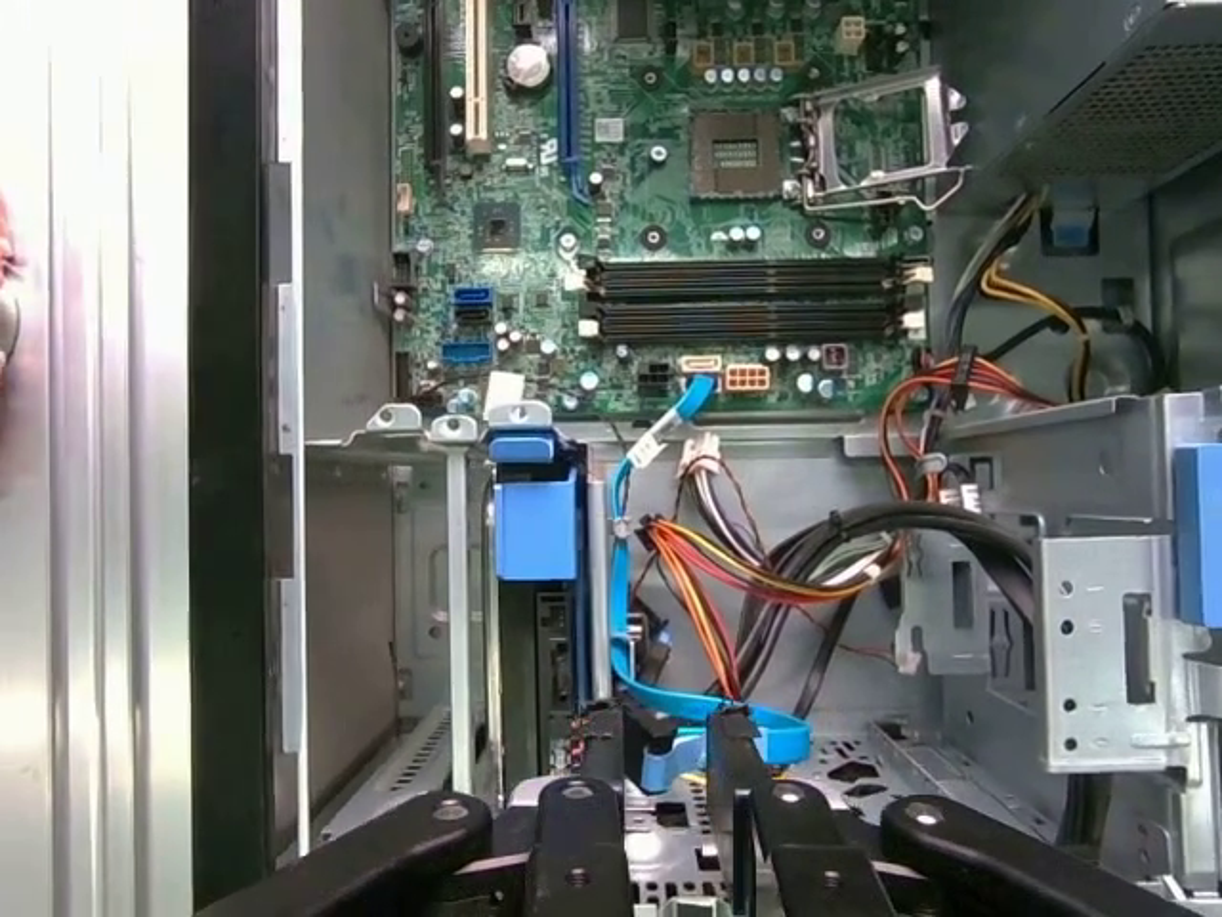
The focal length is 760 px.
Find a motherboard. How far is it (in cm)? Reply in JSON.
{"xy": [652, 191], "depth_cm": 34.4}
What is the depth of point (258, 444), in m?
0.19
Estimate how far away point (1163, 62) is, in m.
0.23
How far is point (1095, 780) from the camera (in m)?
0.20
